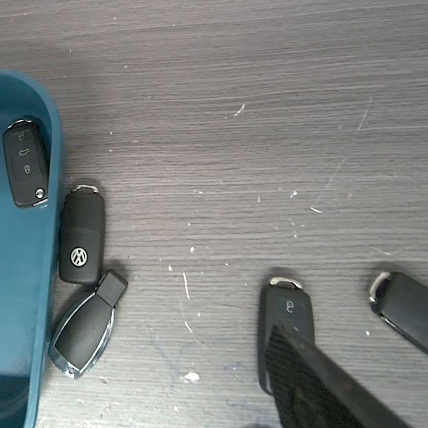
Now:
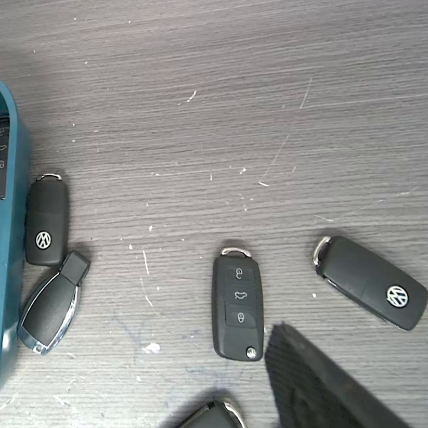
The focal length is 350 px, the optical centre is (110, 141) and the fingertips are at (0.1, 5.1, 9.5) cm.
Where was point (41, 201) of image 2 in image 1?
[77, 215]
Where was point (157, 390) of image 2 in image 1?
[195, 423]
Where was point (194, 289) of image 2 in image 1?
[237, 318]
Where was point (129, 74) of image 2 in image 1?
[172, 81]
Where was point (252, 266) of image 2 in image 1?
[303, 299]
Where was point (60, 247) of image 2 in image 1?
[96, 265]
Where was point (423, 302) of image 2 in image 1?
out of view
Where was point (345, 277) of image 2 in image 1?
[406, 318]
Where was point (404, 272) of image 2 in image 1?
out of view
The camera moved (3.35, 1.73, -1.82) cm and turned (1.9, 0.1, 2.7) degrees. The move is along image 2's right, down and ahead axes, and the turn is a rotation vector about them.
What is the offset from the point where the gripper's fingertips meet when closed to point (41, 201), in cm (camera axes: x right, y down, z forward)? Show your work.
In image 1: (77, 215)
Lens distortion: small
Corrected for the turn = (77, 215) rotated by (-1.9, -0.1, -2.7) degrees = (80, 229)
Parallax in x = 80 - 41 = 39 px
Pixels from centre = 80 - 110 = -30 px
Depth = (focal length × move right - pixels from centre × move ahead) / parallax = (350 × 3.35 - (-30) × (-1.82)) / 39 = (1172.5 - 54.6) / 39 = 1117.9 / 39 = 28.7 cm
Right of the camera ≈ -5.6 cm
Down from the camera ≈ 4.6 cm
From the fingertips = (right, down, depth) - fingertips = (-5.6, 4.6, 28.7) - (0.1, 5.1, 9.5) = (-5.7, -0.5, 19.2) cm
Between the fingers? no
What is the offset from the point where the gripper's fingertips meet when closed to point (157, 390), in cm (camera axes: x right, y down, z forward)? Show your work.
In image 1: (195, 423)
Lens distortion: small
Corrected for the turn = (195, 423) rotated by (-1.9, -0.1, -2.7) degrees = (211, 438)
Parallax in x = 211 - 157 = 54 px
Pixels from centre = 211 - 110 = 101 px
Depth = (focal length × move right - pixels from centre × move ahead) / parallax = (350 × 3.35 - 101 × (-1.82)) / 54 = (1172.5 - (-183.82)) / 54 = 1356.32 / 54 = 25.1 cm
Right of the camera ≈ 3.4 cm
Down from the camera ≈ 16.8 cm
From the fingertips = (right, down, depth) - fingertips = (3.4, 16.8, 25.1) - (0.1, 5.1, 9.5) = (3.3, 11.7, 15.6) cm
Between the fingers? no
